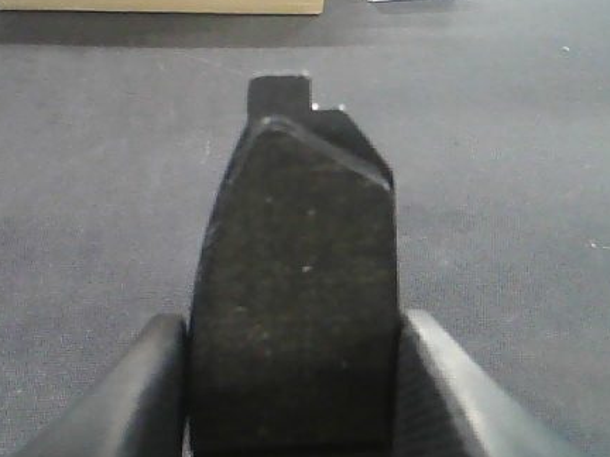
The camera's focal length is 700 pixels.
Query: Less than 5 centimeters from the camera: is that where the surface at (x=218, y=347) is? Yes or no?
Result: no
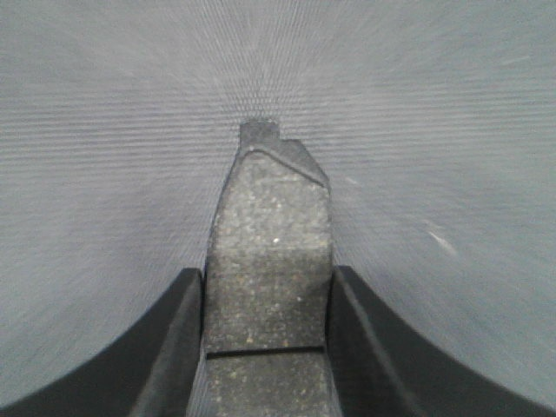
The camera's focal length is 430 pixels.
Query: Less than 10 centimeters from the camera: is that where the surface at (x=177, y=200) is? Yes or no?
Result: no
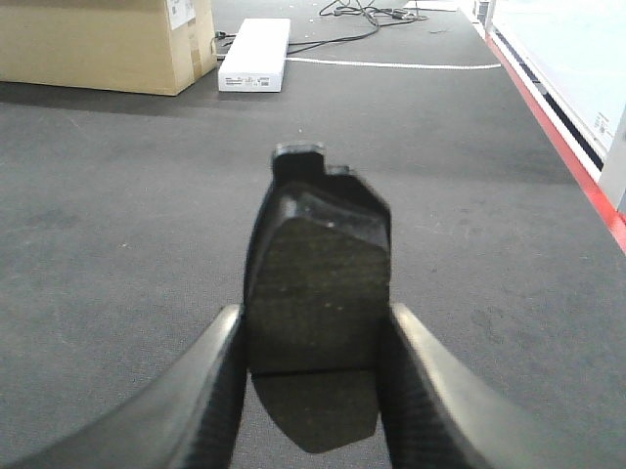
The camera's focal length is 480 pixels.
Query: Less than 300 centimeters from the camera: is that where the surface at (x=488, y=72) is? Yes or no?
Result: yes
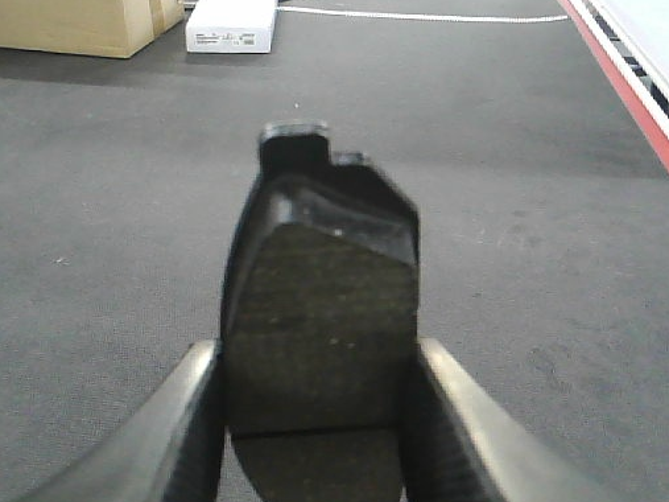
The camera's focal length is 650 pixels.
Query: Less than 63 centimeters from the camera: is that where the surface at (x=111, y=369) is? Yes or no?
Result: yes
